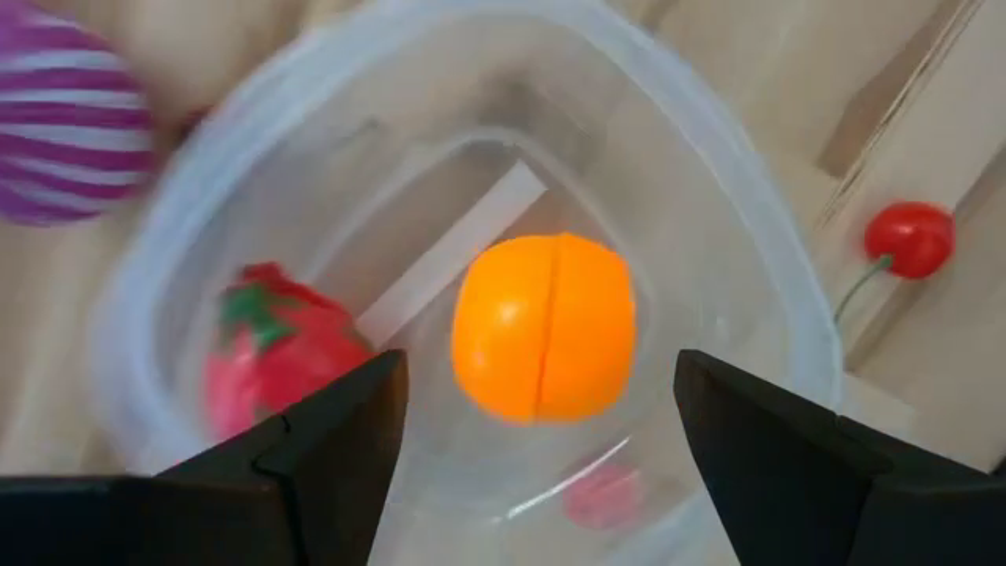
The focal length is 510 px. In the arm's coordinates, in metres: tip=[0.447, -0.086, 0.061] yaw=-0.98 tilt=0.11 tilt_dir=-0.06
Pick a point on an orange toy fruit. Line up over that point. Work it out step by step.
Orange toy fruit: pixel (543, 345)
Spot straight below the gripper: (548, 360)
Gap right in the picture ~ -0.001 m
Gap up in the picture ~ 0.003 m
Picture right, in the arm's axes = (cos(yaw), sin(yaw)) = (cos(-0.98), sin(-0.98)) = (0.557, -0.830)
Picture up, in the arm's axes = (-sin(yaw), cos(yaw)) = (0.830, 0.557)
Move = gap right * picture right + gap up * picture up = -0.001 * (0.557, -0.830) + 0.003 * (0.830, 0.557) = (0.002, 0.003) m
New position = tip + move = (0.447, -0.086) + (0.002, 0.003) = (0.449, -0.083) m
Distance to move = sqrt(0.002**2 + 0.003**2) = 0.004 m
Already lined up (within 0.02 m)? 0.004 < 0.02, so yes
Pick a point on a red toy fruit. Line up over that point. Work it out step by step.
Red toy fruit: pixel (291, 346)
Spot straight below the gripper: (548, 360)
Gap right in the picture ~ -0.063 m
Gap up in the picture ~ 0.000 m
Picture right, in the arm's axes = (cos(yaw), sin(yaw)) = (cos(-0.98), sin(-0.98)) = (0.557, -0.830)
Picture up, in the arm's axes = (-sin(yaw), cos(yaw)) = (0.830, 0.557)
Move = gap right * picture right + gap up * picture up = -0.063 * (0.557, -0.830) + 0.000 * (0.830, 0.557) = (-0.035, 0.052) m
New position = tip + move = (0.447, -0.086) + (-0.035, 0.052) = (0.412, -0.034) m
Distance to move = sqrt((-0.035)**2 + 0.052**2) = 0.063 m
Already lined up (within 0.02 m)? 0.063 >= 0.02, so no
